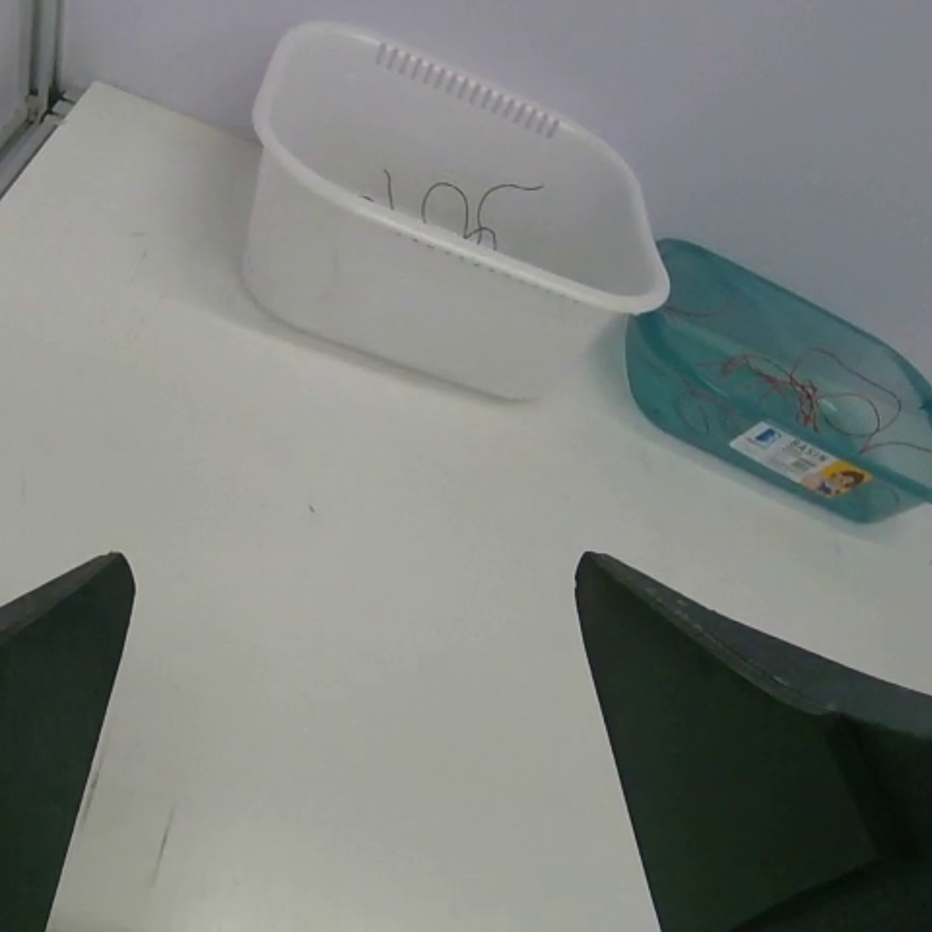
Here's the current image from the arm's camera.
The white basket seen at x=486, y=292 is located 43.8 centimeters from the end effector's fingertips.
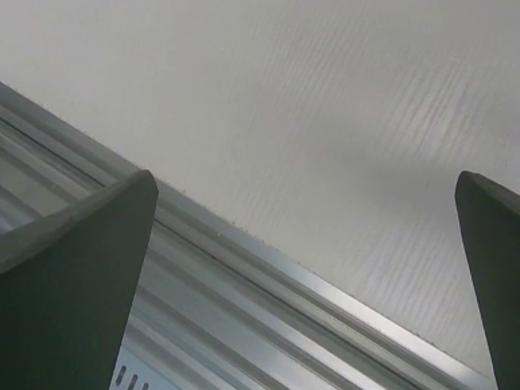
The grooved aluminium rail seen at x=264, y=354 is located 25.4 centimeters from the end effector's fingertips.
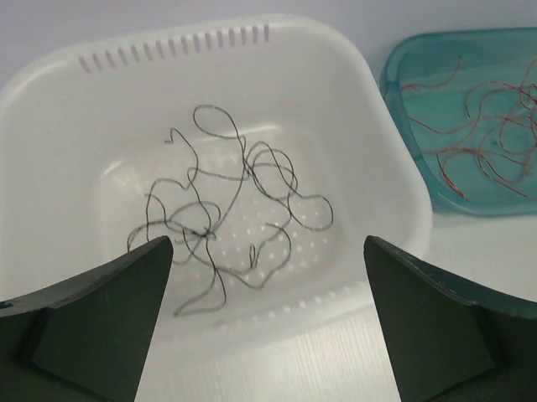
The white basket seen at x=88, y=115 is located 29.4 centimeters from the end effector's fingertips.
